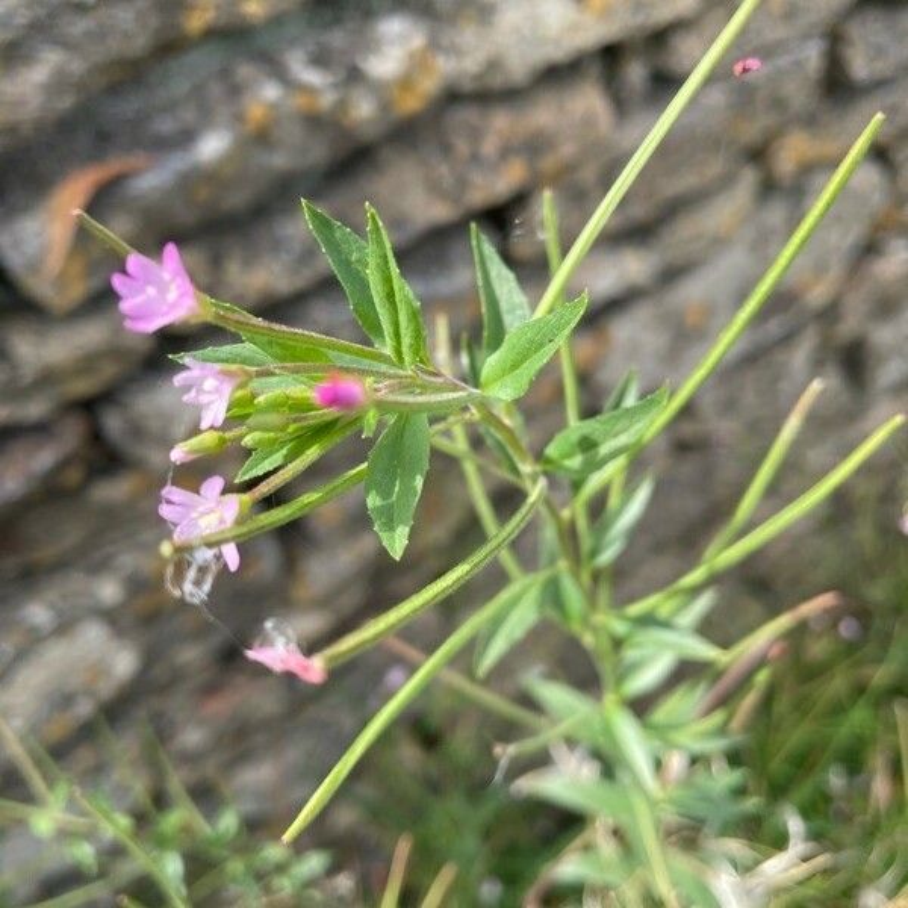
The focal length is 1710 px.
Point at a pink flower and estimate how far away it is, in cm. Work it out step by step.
Location: (202, 513)
Opposite edges: (164, 488), (238, 550)
Size in the image = sqrt((238 - 164)^2 + (550 - 488)^2) = 97 px
Actual size: about 1.2 cm
Depth = focal length * actual size / size in the image = 1710 * 1.2 / 97 = 21.2 cm
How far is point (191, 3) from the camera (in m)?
0.298
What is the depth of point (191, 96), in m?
0.307
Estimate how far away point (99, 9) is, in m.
0.289
